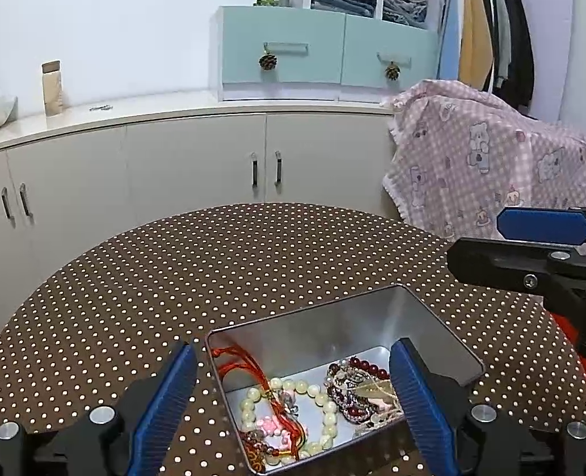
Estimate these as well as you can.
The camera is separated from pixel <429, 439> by 0.07 m.
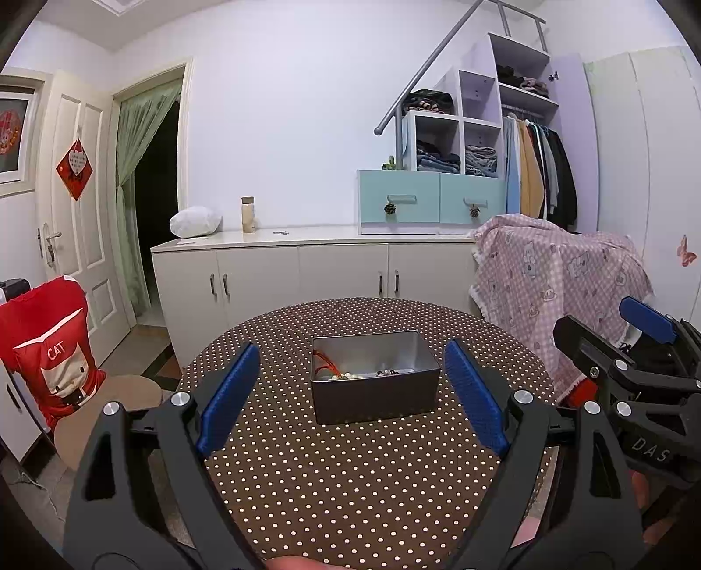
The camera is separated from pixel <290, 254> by 1.10 m.
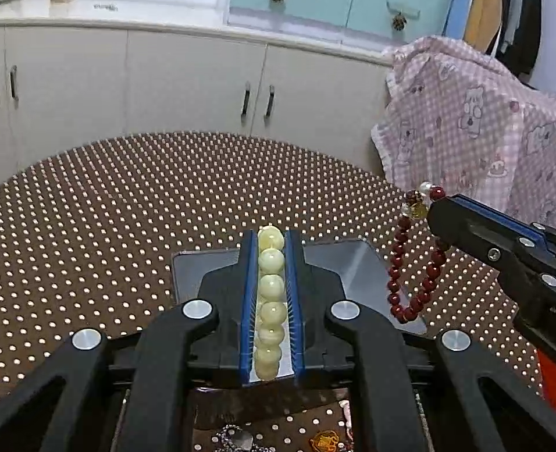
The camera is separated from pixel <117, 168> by 0.37 m.
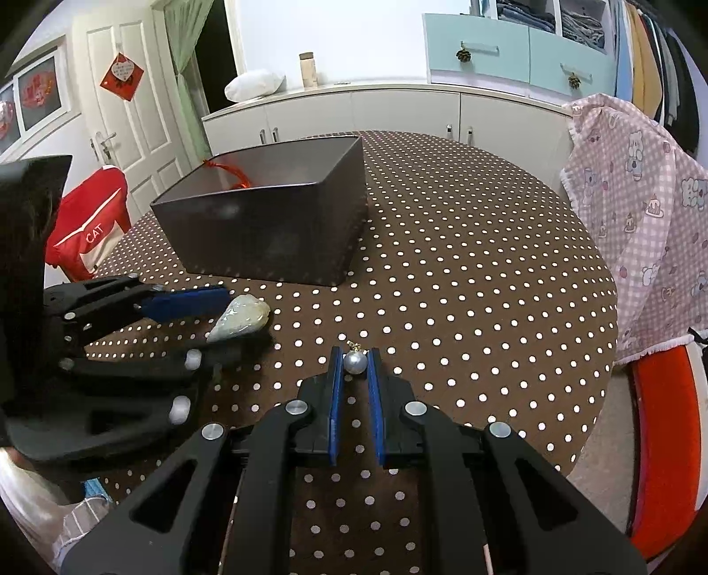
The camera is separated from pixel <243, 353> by 0.14 m.
